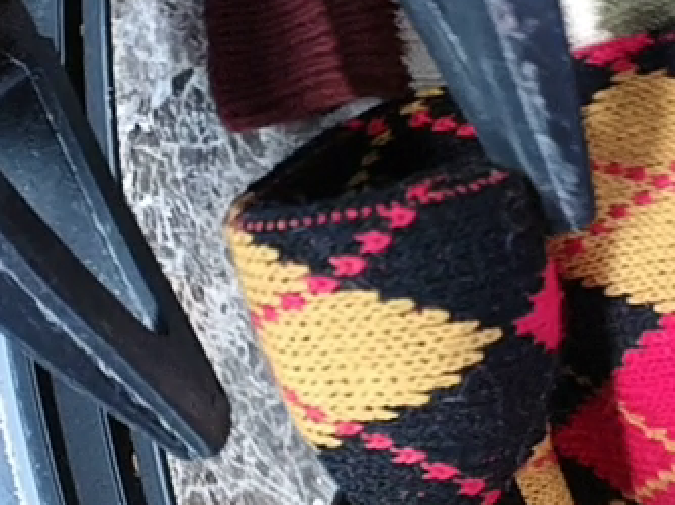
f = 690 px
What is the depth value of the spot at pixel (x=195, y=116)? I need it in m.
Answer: Looks like 0.140m.
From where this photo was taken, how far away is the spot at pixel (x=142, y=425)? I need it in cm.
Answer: That's 8.2cm.
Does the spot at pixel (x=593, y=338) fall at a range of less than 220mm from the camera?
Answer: Yes
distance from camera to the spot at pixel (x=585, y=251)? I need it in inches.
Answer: It's 3.6in away.
